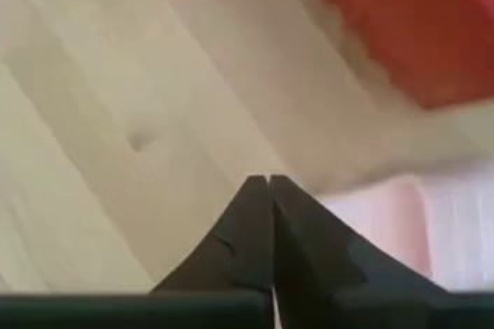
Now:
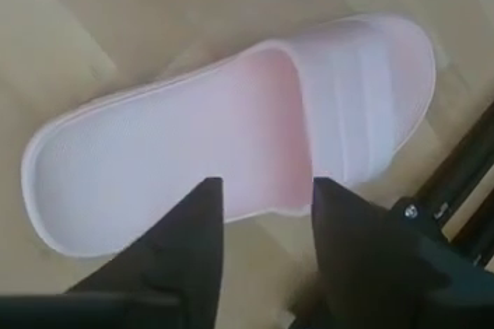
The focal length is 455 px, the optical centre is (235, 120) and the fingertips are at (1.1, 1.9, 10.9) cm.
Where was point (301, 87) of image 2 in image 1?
[426, 209]
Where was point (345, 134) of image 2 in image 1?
[460, 247]
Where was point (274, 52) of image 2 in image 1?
[408, 182]
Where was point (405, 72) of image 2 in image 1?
out of view
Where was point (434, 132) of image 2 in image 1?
out of view
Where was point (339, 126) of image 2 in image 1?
[455, 241]
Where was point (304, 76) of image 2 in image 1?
[429, 201]
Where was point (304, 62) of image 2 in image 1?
[429, 192]
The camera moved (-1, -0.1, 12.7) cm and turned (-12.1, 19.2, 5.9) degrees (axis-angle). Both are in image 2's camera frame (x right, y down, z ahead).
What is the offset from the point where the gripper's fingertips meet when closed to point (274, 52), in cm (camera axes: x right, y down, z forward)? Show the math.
Same point in image 1: (408, 182)
Lens distortion: small
With the camera's turn undone = (408, 182) rotated by (12.1, -19.2, -5.9) degrees = (248, 75)
Shift in x = 248 - 274 = -26 px
Pixels from centre = 248 - 235 = 13 px
Depth = (focal length * move right - pixels from centre * move ahead) / shift = (455 * (-1) - 13 * 12.7) / (-26) = (-455 - 165.1) / (-26) = -620.1 / (-26) = 23.9 cm
Right of the camera = (x - centre x) * depth / focal length = (274 - 235) * 23.9 / 455 = 2.0 cm
Down from the camera = (y - centre y) * depth / focal length = (52 - 120) * 23.9 / 455 = -3.6 cm
From the fingertips = (right, down, depth) - fingertips = (2.0, -3.6, 23.9) - (1.1, 1.9, 10.9) = (0.9, -5.5, 13.0) cm
Would the fingertips close on that exact spot? no
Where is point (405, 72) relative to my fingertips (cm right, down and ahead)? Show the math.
Same point in image 1: out of view, so can't triangulate
Depth by eye ≈ 27.6 cm
Right of the camera = (x - centre x) * depth / focal length = (405 - 235) * 27.6 / 455 = 10.3 cm
Down from the camera = (y - centre y) * depth / focal length = (72 - 120) * 27.6 / 455 = -2.9 cm
From the fingertips = (right, down, depth) - fingertips = (10.3, -2.9, 27.6) - (1.1, 1.9, 10.9) = (9.2, -4.8, 16.7) cm
Would the fingertips close on that exact spot? no
